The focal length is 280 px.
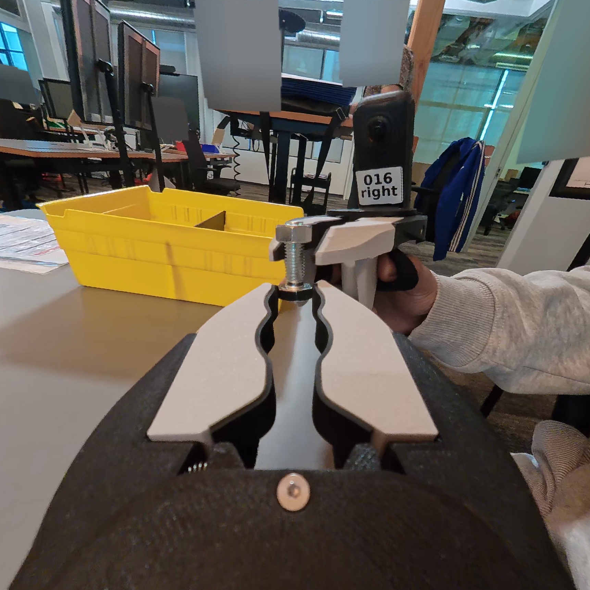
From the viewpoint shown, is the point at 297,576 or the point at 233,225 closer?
the point at 297,576

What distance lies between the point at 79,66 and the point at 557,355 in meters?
1.199

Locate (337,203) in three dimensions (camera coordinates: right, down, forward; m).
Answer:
(0.757, -1.647, 5.044)

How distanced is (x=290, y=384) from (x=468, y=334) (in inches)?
6.33

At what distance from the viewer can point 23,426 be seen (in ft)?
0.622

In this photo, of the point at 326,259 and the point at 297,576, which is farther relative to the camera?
the point at 326,259

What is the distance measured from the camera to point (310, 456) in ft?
0.628

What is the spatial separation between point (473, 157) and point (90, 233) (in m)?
2.040

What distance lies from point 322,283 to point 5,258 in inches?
20.70

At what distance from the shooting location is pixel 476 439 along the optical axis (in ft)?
0.198

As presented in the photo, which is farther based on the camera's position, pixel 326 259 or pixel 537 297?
pixel 537 297

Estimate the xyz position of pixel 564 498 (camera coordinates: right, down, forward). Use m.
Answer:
(0.219, 0.165, 0.215)

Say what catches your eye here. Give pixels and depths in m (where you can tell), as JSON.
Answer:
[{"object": "grey worktop", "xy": [59, 349], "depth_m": 0.258}, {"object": "silver steel hex nut", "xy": [292, 290], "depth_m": 0.133}, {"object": "zinc-plated steel hex-head bolt", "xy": [294, 257], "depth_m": 0.129}, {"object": "divider", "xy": [212, 221]}]

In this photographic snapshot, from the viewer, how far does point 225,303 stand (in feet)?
1.156

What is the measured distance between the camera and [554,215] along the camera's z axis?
2182 millimetres

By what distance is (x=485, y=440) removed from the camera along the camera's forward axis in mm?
60

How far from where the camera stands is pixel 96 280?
0.355 m

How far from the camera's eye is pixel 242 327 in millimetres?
96
